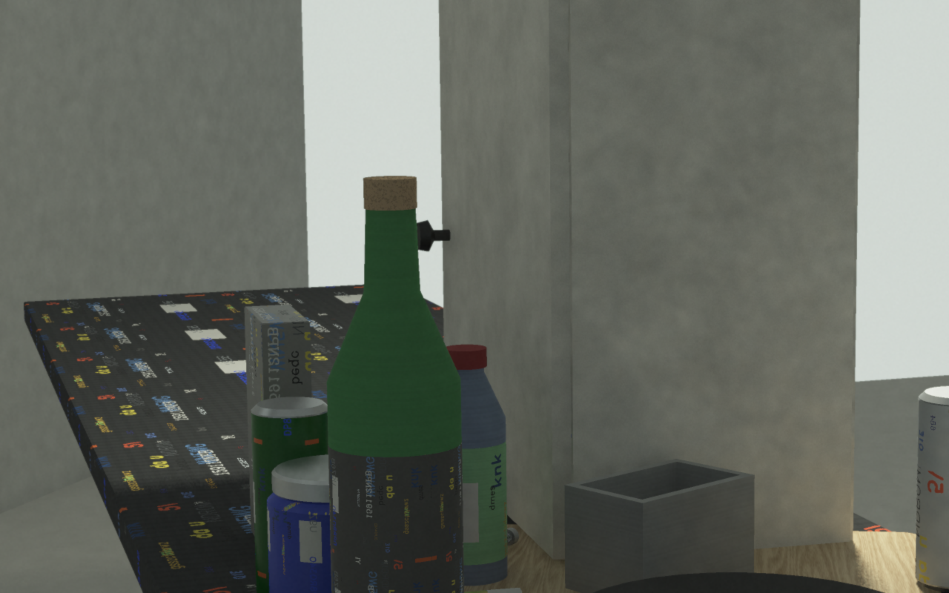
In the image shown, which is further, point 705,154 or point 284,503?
point 705,154

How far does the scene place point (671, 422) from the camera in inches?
54.99

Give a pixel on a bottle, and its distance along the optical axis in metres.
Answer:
(394, 421), 1.061 metres

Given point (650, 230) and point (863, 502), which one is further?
point (863, 502)

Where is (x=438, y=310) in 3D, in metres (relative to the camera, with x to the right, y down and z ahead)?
(-0.049, 0.019, 2.660)

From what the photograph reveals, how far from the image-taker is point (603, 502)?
129.5cm

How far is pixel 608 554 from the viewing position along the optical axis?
129.7cm

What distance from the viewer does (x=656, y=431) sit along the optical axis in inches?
54.92

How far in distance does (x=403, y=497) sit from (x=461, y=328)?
594 millimetres

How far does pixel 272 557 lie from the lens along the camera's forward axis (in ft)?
4.019

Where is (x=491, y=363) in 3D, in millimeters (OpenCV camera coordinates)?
(14, 54, 1551)

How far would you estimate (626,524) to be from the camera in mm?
1281

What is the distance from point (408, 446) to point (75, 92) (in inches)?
164.15

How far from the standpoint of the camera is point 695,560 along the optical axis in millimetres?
1309

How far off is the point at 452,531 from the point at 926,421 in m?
0.386

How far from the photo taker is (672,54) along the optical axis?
4.464 feet

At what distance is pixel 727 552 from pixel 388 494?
0.353 m

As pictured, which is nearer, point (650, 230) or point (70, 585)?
point (650, 230)
